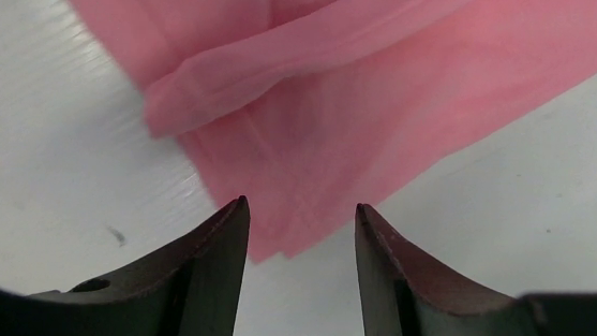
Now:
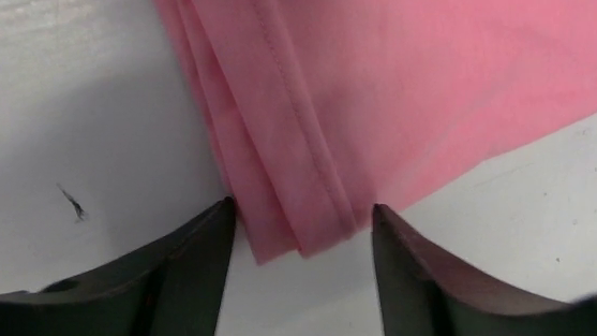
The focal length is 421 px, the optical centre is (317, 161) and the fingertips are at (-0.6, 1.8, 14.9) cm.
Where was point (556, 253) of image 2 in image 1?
[545, 225]
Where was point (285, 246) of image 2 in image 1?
[272, 248]
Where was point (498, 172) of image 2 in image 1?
[467, 161]
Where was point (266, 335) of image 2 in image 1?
[277, 314]
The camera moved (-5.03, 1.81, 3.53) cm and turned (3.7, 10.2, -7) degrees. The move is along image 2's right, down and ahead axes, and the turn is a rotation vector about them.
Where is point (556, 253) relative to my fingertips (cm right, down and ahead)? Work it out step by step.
Same point in image 1: (545, 225)
Lens distortion: small
With the camera's turn undone = (545, 225) rotated by (-3.7, -10.2, 7) degrees = (448, 269)
Parallax in x = 448 - 556 = -108 px
Pixels from centre = 448 - 317 = 131 px
Depth = (focal length * move right - pixels from centre * move ahead) / parallax = (421 * (-5.03) - 131 * 3.53) / (-108) = (-2117.63 - 462.43) / (-108) = -2580.06 / (-108) = 23.9 cm
Right of the camera ~ 13.7 cm
Down from the camera ~ 5.3 cm
From the fingertips = (right, down, depth) - fingertips = (13.7, 5.3, 23.9) - (-0.6, 1.8, 14.9) = (14.3, 3.5, 9.0) cm
If I closed now, would that point be between the fingertips? no
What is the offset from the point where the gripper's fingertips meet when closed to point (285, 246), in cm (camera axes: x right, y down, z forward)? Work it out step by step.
Same point in image 1: (272, 248)
Lens distortion: small
With the camera's turn undone = (272, 248) rotated by (-3.7, -10.2, 7) degrees = (180, 269)
Parallax in x = 180 - 285 = -105 px
Pixels from centre = 180 - 317 = -137 px
Depth = (focal length * move right - pixels from centre * move ahead) / parallax = (421 * (-5.03) - (-137) * 3.53) / (-105) = (-2117.63 - (-483.61)) / (-105) = -1634.02 / (-105) = 15.6 cm
Right of the camera = (x - centre x) * depth / focal length = (285 - 317) * 15.6 / 421 = -1.2 cm
Down from the camera = (y - centre y) * depth / focal length = (246 - 161) * 15.6 / 421 = 3.1 cm
From the fingertips = (right, down, depth) - fingertips = (-1.2, 3.1, 15.6) - (-0.6, 1.8, 14.9) = (-0.6, 1.3, 0.7) cm
If I closed now, would that point be between the fingertips? maybe
